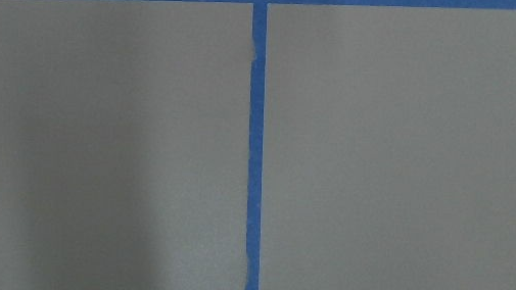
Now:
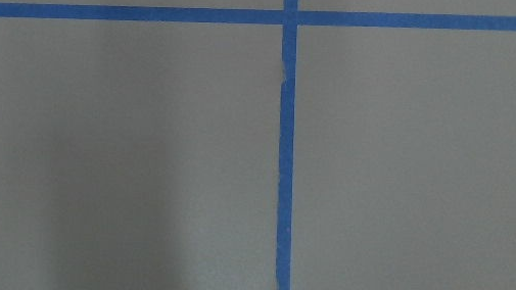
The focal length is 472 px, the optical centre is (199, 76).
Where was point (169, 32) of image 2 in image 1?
[139, 10]
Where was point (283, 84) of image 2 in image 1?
[253, 62]
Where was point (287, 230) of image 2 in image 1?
[257, 205]
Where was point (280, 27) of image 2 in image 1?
[250, 5]
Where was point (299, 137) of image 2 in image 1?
[269, 114]
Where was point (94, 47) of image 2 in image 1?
[64, 26]
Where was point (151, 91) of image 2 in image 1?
[122, 70]
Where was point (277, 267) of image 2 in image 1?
[247, 241]
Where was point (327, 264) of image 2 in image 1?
[296, 238]
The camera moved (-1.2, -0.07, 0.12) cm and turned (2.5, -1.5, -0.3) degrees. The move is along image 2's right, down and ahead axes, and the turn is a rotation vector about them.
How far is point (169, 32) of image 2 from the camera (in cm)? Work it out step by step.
Same point in image 1: (139, 10)
Lens distortion: small
Without the rotation = (139, 10) rotated by (-2.5, 1.5, 0.3) degrees = (152, 31)
Parallax in x = 152 − 169 = -17 px
Pixels from centre = 152 − 199 = -47 px
Depth = (focal length × move right − pixels from centre × move ahead) / parallax = (472 × (-1.2) − (-47) × 0.12) / (-17) = (-566.4 − (-5.64)) / (-17) = -560.76 / (-17) = 33.0 cm
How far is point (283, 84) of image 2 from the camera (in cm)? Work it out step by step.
Same point in image 1: (253, 62)
Lens distortion: small
Without the rotation = (253, 62) rotated by (-2.5, 1.5, 0.3) degrees = (266, 83)
Parallax in x = 266 − 283 = -17 px
Pixels from centre = 266 − 199 = 67 px
Depth = (focal length × move right − pixels from centre × move ahead) / parallax = (472 × (-1.2) − 67 × 0.12) / (-17) = (-566.4 − 8.04) / (-17) = -574.44 / (-17) = 33.8 cm
